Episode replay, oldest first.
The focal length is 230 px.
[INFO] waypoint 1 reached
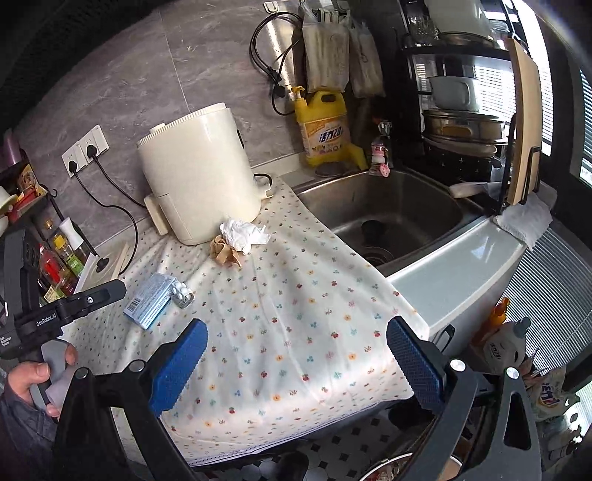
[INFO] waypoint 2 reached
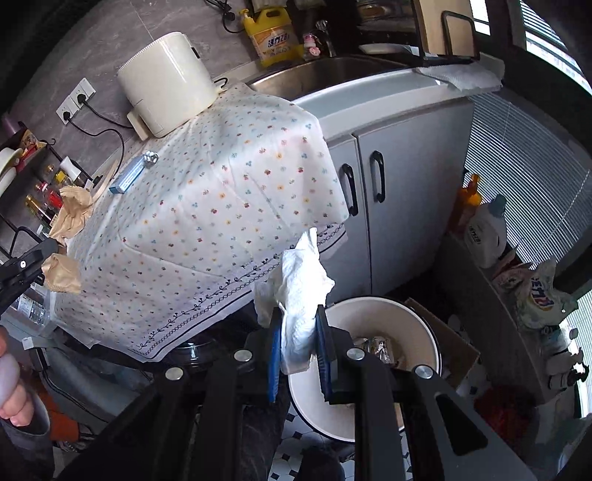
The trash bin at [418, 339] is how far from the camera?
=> 32 cm
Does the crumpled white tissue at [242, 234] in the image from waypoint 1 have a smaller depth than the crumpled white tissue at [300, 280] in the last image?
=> No
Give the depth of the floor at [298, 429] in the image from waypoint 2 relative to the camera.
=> 81 cm
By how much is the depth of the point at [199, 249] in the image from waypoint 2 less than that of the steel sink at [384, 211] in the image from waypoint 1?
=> 25 cm
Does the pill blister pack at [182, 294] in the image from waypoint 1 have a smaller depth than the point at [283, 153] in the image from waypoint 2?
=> No
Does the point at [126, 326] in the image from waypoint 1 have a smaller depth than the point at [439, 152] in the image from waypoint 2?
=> Yes
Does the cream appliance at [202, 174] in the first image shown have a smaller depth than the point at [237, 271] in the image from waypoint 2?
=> Yes
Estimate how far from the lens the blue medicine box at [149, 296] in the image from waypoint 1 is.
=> 33 cm
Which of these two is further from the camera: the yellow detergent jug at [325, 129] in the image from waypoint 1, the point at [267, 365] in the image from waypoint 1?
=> The yellow detergent jug at [325, 129] in the image from waypoint 1
